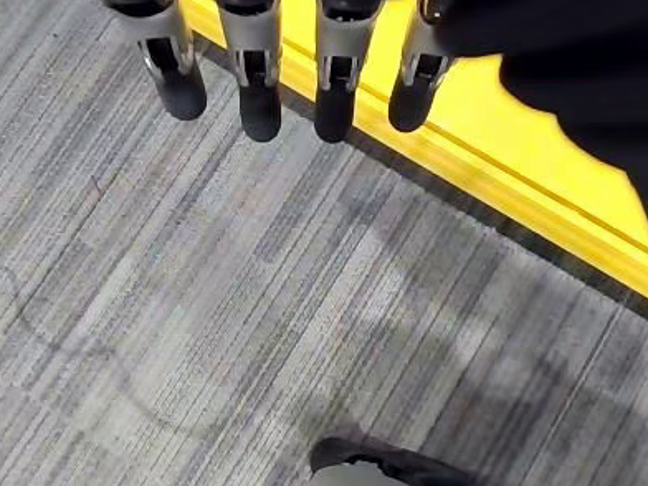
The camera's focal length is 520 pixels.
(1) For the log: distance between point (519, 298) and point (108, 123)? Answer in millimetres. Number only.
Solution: 558
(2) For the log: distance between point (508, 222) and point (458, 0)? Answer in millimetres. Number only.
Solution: 596
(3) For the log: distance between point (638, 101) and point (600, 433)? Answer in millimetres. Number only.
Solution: 631
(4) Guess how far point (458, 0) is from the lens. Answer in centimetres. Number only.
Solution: 7.2
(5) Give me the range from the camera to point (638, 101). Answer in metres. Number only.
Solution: 0.070
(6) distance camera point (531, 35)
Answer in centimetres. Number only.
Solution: 7.0
